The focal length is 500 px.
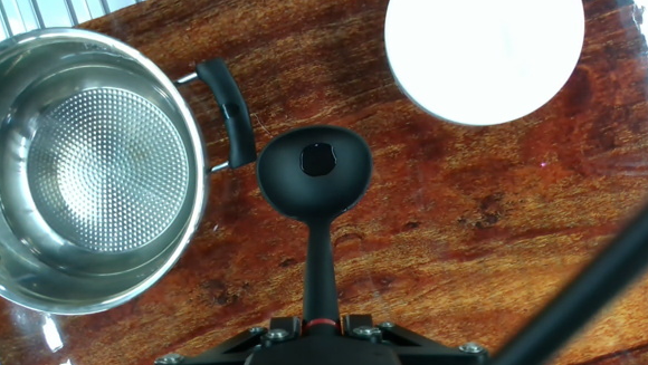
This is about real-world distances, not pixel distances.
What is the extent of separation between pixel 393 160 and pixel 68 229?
1.265 feet

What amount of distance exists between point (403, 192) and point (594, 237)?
8.59 inches

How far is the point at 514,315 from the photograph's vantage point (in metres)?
0.58

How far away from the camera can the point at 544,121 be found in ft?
1.85

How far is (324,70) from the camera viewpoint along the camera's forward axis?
22.74 inches

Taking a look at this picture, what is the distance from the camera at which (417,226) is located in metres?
0.58

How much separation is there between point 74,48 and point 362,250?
37.5 centimetres

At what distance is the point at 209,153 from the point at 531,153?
0.37 metres

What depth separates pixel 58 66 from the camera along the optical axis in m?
0.55

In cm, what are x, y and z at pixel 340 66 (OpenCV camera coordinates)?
(1.8, -13.2, 57.6)

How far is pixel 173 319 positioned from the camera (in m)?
0.60

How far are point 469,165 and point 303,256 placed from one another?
0.22 meters

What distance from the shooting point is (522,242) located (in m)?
0.57

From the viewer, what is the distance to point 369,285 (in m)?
0.59

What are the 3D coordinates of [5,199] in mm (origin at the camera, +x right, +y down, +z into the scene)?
(-363, 19, 577)

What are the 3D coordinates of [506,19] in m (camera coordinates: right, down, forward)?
(0.196, -0.175, 0.547)

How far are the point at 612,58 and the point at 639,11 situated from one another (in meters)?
0.06

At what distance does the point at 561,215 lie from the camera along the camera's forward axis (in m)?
0.57

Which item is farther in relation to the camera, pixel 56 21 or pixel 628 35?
pixel 56 21
